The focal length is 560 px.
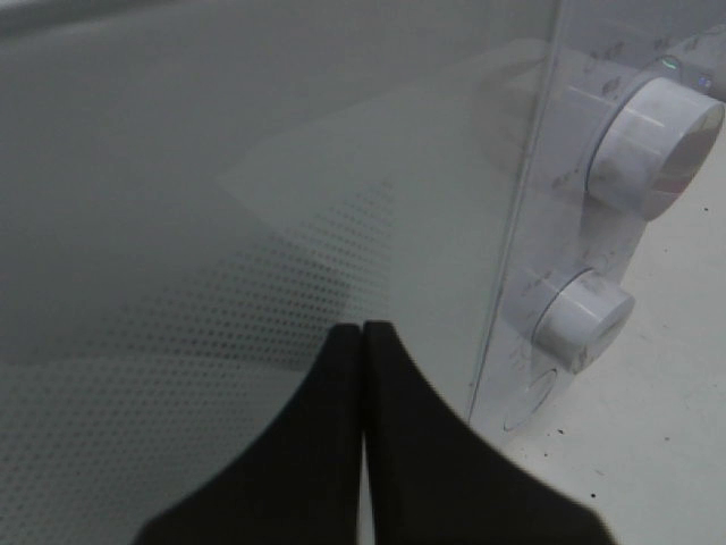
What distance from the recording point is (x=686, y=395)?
0.308 metres

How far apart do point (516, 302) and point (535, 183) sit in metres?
0.046

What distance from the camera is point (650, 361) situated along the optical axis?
32.4 centimetres

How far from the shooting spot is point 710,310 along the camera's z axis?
352mm

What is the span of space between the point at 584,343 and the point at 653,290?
211mm

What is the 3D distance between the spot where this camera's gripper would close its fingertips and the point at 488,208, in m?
0.057

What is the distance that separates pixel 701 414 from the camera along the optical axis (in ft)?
0.981

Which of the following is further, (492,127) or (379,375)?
(492,127)

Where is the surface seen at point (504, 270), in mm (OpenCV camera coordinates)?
(42, 7, 163)

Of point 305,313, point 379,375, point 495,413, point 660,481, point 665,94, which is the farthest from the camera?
point 660,481

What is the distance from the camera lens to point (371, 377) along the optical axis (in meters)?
0.095

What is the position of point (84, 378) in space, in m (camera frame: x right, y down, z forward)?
(-0.044, 0.021, 0.089)

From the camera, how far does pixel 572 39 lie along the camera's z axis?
12.4cm

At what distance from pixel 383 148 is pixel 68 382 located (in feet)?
0.220

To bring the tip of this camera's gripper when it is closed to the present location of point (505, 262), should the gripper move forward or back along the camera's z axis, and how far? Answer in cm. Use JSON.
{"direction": "forward", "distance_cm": 4.0}

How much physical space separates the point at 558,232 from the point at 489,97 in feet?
0.212

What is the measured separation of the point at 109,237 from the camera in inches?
3.18

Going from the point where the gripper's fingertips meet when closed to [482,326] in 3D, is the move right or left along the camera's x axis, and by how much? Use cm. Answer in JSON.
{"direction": "right", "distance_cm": 3.8}

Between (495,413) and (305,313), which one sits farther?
(495,413)

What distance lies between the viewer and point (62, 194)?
74 mm

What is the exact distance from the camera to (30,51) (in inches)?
2.55

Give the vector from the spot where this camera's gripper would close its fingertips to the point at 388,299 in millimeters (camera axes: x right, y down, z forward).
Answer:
(7, -19, 13)

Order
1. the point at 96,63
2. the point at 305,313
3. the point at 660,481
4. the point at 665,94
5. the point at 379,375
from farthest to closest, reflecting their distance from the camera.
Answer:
the point at 660,481
the point at 665,94
the point at 305,313
the point at 379,375
the point at 96,63

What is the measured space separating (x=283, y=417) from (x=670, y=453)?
27.1cm

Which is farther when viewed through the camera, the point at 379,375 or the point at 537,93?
the point at 537,93

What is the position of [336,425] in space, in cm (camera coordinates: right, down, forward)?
(-0.4, 2.5, 8.0)

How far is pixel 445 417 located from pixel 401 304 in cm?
5.7
